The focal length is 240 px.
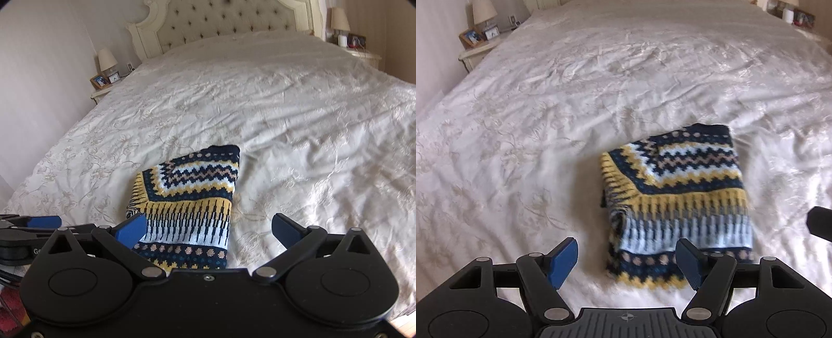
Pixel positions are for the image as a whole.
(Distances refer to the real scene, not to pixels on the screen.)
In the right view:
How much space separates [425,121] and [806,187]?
1.014 m

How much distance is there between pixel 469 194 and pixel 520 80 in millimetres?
458

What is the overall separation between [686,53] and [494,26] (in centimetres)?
163.3

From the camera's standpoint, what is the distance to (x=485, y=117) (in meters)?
0.571

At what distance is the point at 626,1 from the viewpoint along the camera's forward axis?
49.58 inches

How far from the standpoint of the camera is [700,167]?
0.359 meters

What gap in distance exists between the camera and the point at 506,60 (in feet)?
2.827

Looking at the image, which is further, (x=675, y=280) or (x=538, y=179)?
(x=538, y=179)

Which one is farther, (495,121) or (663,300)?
(495,121)

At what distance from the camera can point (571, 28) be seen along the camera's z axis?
1071 millimetres

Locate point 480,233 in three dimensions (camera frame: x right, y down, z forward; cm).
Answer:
(-23.7, 10.2, 33.7)

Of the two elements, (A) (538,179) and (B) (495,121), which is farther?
(B) (495,121)

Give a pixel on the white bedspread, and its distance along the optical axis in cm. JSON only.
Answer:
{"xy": [532, 133], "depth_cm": 49.5}

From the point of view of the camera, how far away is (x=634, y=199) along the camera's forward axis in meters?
0.329

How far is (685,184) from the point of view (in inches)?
13.50

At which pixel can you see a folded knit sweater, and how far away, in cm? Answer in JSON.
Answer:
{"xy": [678, 194], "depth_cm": 33.2}

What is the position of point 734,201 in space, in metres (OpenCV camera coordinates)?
(0.155, 0.043, 0.309)

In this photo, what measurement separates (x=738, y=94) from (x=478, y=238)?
2.073ft

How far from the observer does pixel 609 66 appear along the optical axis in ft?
2.269
